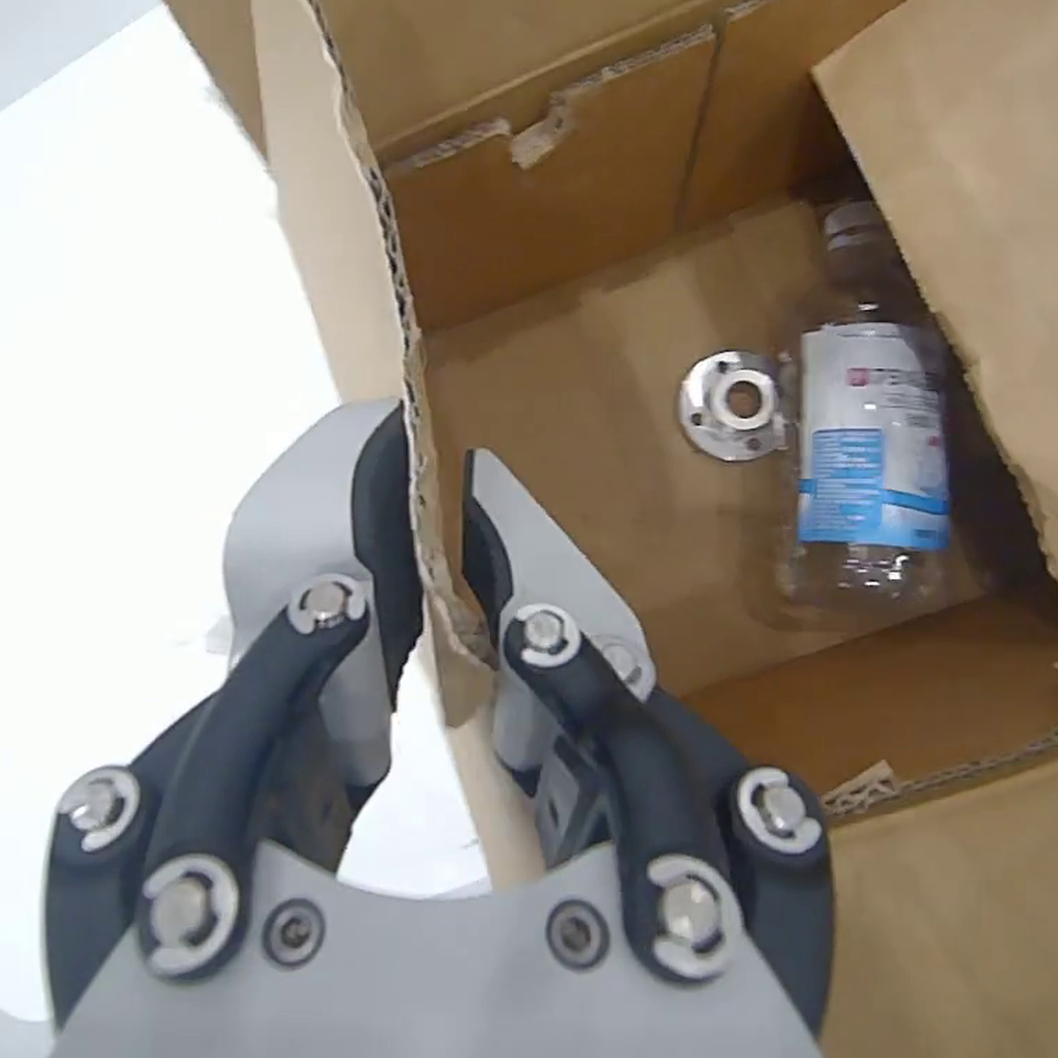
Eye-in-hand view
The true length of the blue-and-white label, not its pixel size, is 0.08 meters.
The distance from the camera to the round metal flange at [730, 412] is 0.33 meters.
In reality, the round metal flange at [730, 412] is 0.05 meters wide.
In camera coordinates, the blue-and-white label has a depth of 0.25 meters.
